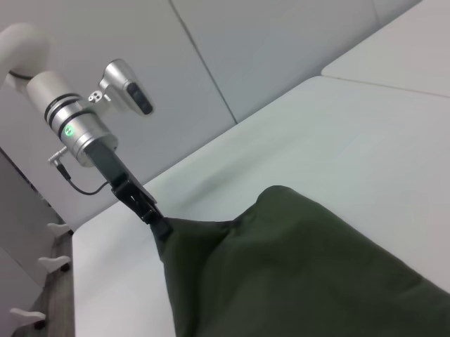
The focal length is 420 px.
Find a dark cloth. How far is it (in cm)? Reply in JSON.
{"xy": [282, 270], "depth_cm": 46.0}
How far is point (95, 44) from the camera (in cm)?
75.6
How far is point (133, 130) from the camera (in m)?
0.826
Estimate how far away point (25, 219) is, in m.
2.382
